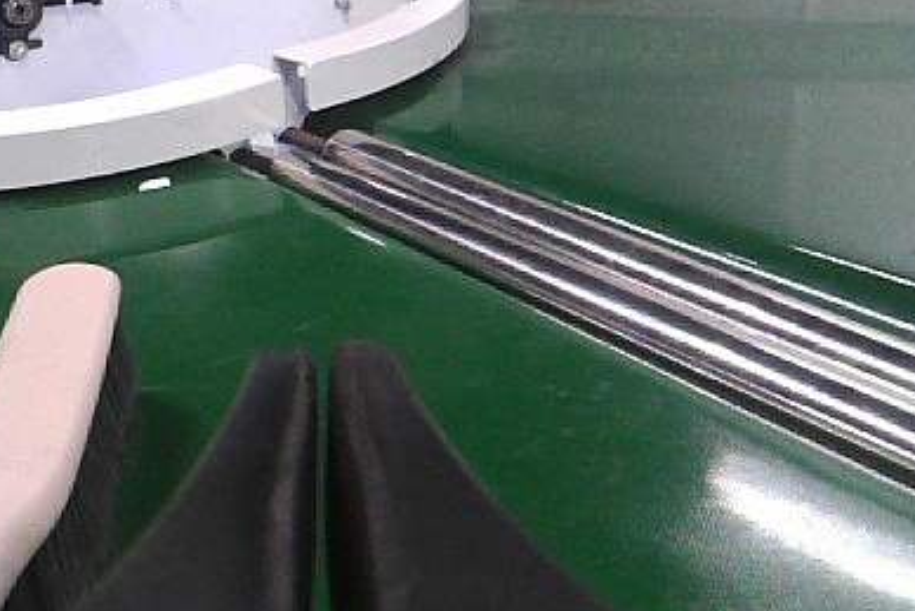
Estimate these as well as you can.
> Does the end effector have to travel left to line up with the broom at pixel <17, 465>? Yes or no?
Yes
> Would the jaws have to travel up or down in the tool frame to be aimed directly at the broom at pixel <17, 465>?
down
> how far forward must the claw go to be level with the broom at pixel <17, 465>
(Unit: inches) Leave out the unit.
4.8
